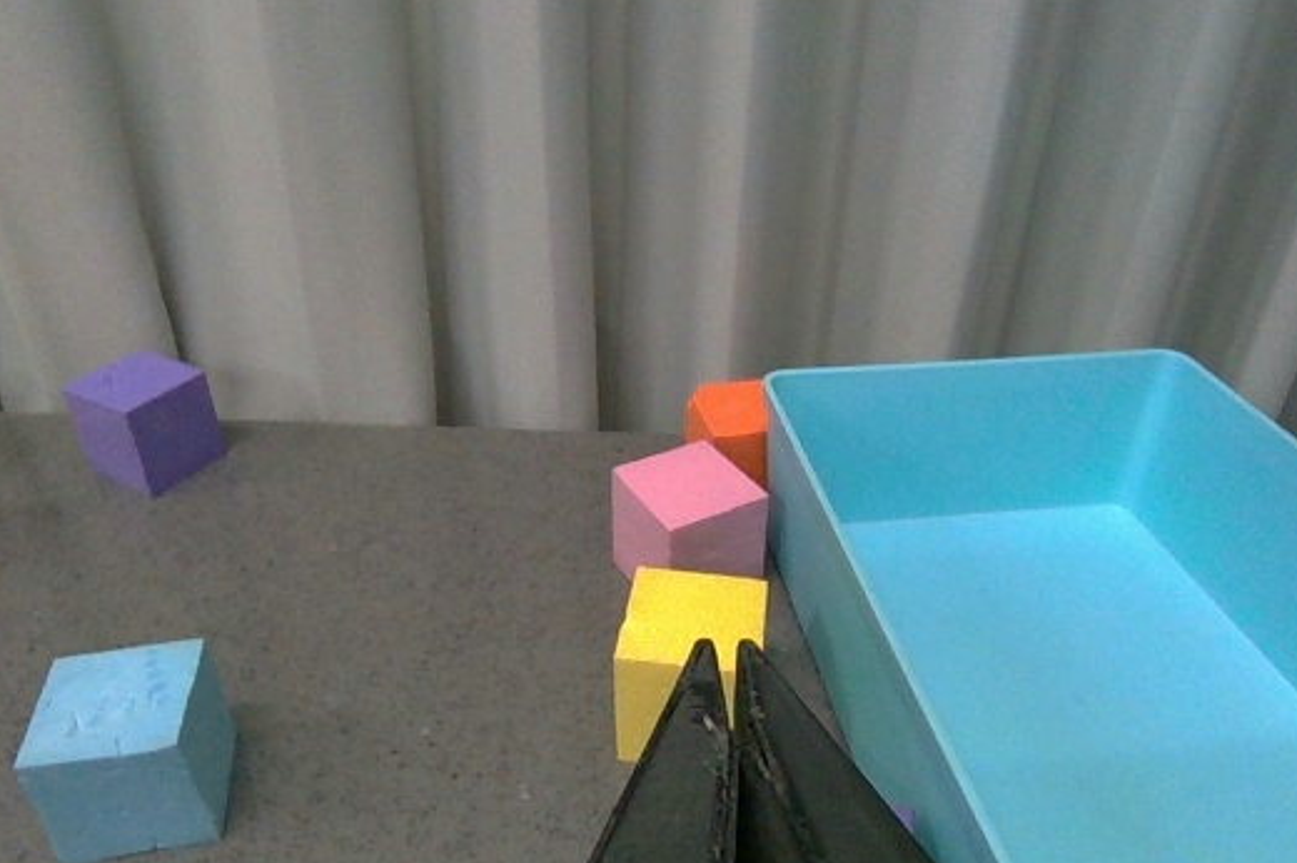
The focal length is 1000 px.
> Is the block at x=125, y=756 too wide for the robot's fingers, which open to 170 millimeters?
no
> i want the turquoise bin at x=1106, y=617 where the block at x=125, y=756 is. how far left/right, up/down and forward/back in camera terms? Roughly is fine.
430 millimeters to the left, then 25 millimeters down, then 146 millimeters back
